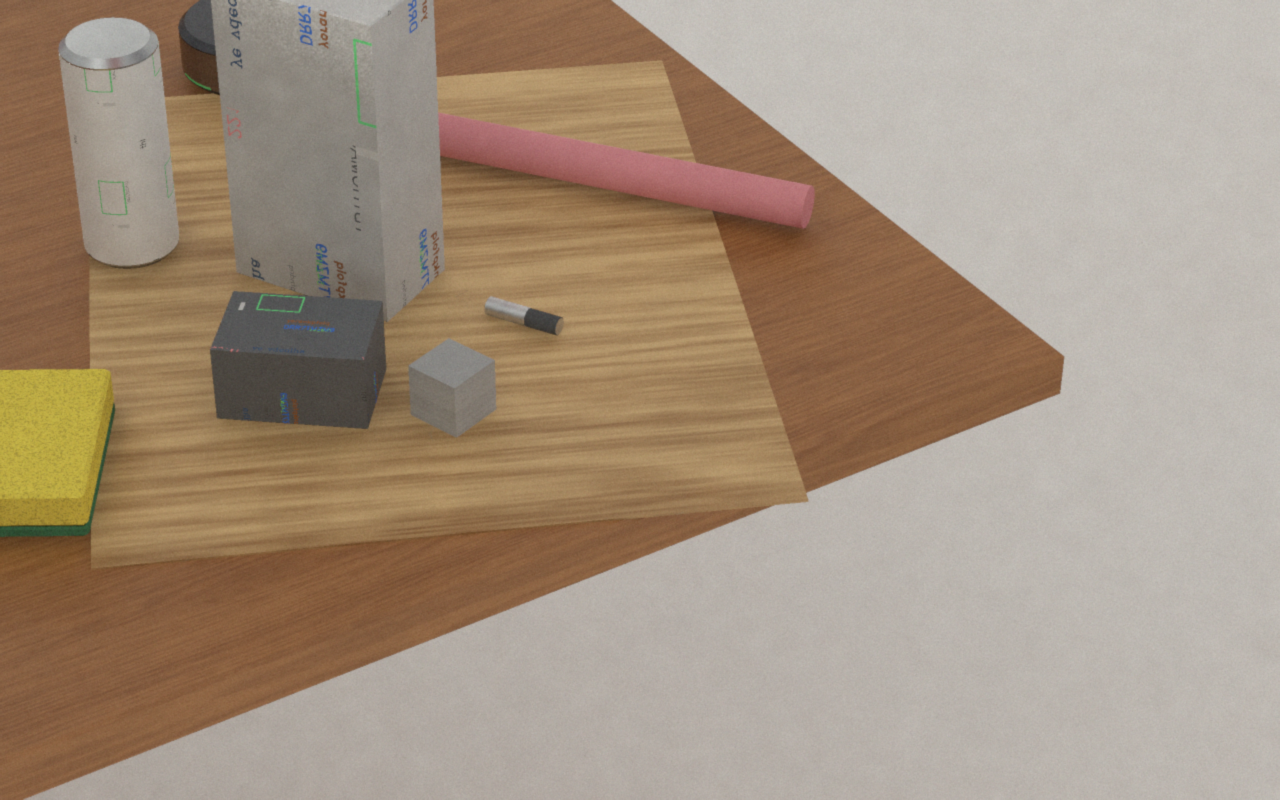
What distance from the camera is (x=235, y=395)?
57.54 inches

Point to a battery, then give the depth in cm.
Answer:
[524, 315], 153.5 cm

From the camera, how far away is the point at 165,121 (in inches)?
61.14

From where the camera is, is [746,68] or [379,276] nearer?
[379,276]

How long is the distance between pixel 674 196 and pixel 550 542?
30.7cm

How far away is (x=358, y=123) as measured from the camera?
1475 mm

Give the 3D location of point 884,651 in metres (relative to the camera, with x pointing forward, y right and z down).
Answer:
(2.691, 0.232, 0.239)

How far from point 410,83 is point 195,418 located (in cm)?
20.8

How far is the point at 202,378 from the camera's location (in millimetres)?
1501

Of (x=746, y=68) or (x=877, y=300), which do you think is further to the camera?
(x=746, y=68)

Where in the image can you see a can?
(119,142)

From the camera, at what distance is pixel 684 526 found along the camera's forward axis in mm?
1433

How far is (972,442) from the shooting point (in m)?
2.96

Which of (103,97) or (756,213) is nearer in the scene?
(103,97)

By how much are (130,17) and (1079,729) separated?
3.953 feet

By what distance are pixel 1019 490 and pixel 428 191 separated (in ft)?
4.78

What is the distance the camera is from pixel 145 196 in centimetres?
155.7

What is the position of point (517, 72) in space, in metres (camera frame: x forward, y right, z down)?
(1.764, -0.076, -0.204)

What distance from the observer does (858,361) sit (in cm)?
151.9
